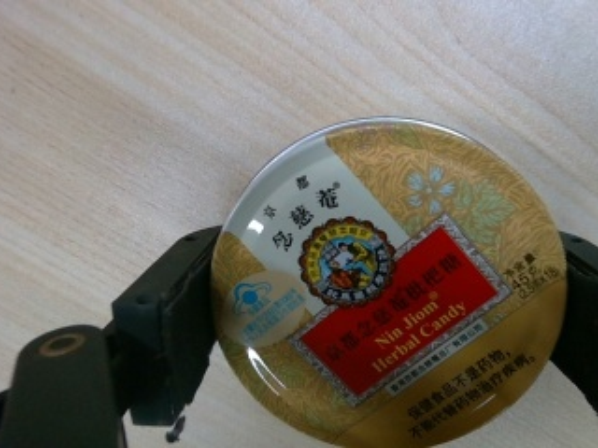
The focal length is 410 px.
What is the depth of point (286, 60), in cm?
9.2
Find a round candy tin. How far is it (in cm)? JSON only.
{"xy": [387, 273], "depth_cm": 6.9}
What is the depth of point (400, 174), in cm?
6.5
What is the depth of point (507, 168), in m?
0.07
